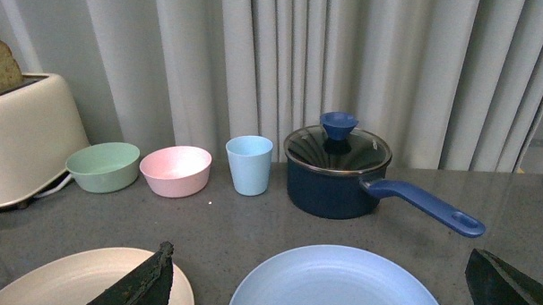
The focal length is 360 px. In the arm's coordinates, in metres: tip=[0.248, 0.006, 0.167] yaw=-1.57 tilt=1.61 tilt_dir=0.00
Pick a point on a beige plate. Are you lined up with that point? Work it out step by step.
Beige plate: pixel (63, 277)
Spot straight below the gripper: below the image
Error right in the image ≈ -0.276 m
Error up in the image ≈ 0.236 m
Image right, in the arm's axes = (cos(yaw), sin(yaw)) = (cos(-1.57), sin(-1.57)) = (0.001, -1.000)
Image up, in the arm's axes = (-sin(yaw), cos(yaw)) = (1.000, 0.001)
Move = error right * image right + error up * image up = -0.276 * (0.001, -1.000) + 0.236 * (1.000, 0.001) = (0.236, 0.276) m
Target = tip + move = (0.248, 0.006) + (0.236, 0.276) = (0.484, 0.282) m
Length of the move = sqrt(0.236^2 + 0.276^2) = 0.363 m
Lined up (within 0.02 m)? 0.363 >= 0.02, so no
